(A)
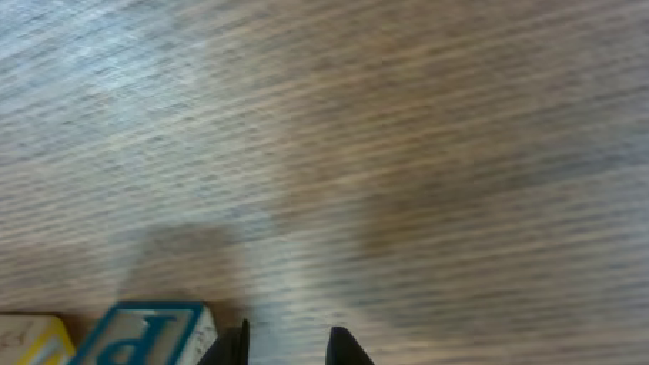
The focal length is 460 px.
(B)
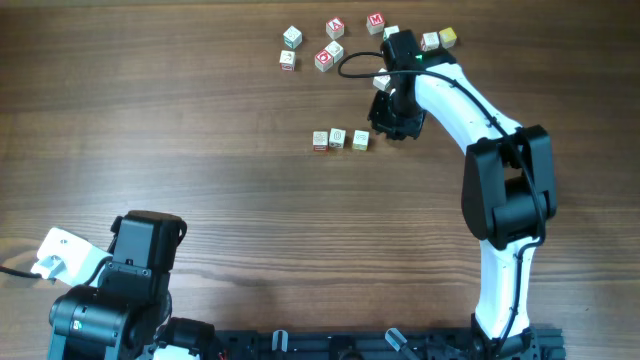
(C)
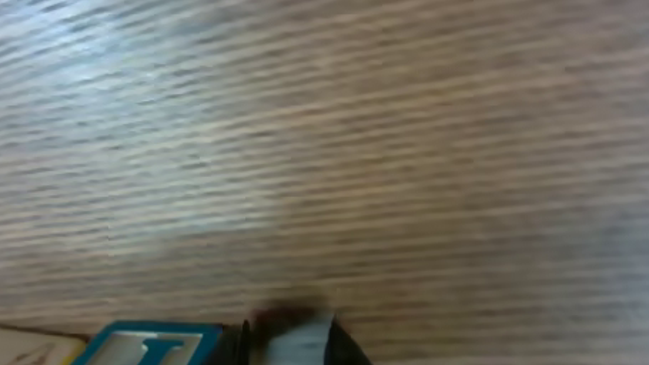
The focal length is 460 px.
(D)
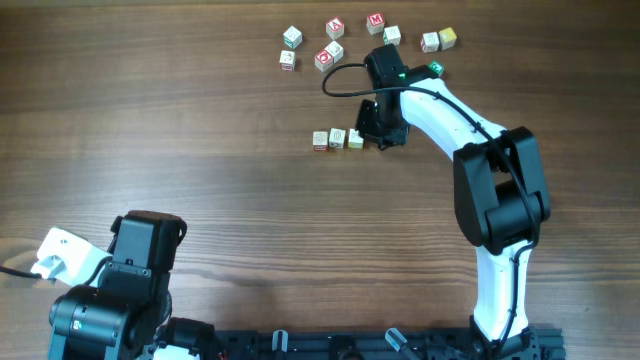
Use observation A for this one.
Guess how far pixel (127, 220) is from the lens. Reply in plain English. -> 0.114 m.
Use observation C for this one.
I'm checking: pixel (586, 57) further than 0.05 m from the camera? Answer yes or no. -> Yes.
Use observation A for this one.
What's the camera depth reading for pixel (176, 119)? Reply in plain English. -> Close to 0.101 m.
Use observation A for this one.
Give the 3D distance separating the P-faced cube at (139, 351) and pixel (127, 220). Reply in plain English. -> Best guess: 0.032 m.
